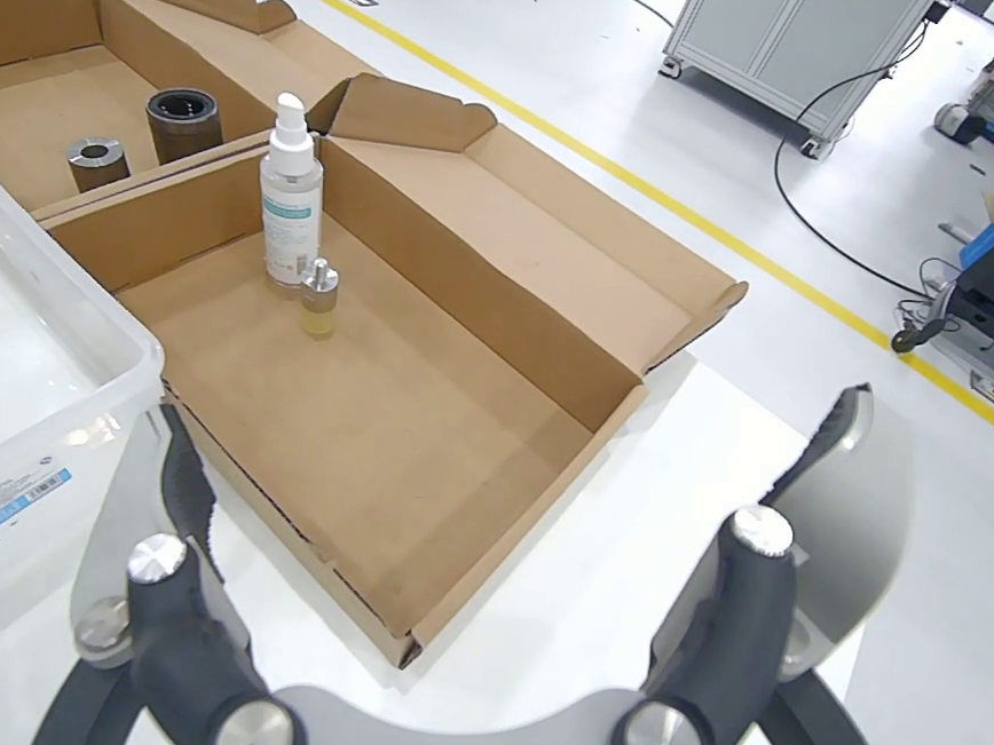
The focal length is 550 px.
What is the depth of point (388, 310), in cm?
43.3
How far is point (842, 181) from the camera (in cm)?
245.3
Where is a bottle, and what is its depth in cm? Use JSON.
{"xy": [291, 179], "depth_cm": 35.1}
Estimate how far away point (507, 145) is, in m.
0.610
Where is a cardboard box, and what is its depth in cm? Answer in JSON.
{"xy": [505, 309], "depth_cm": 40.8}
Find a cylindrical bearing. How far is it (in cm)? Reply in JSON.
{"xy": [184, 120], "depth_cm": 40.3}
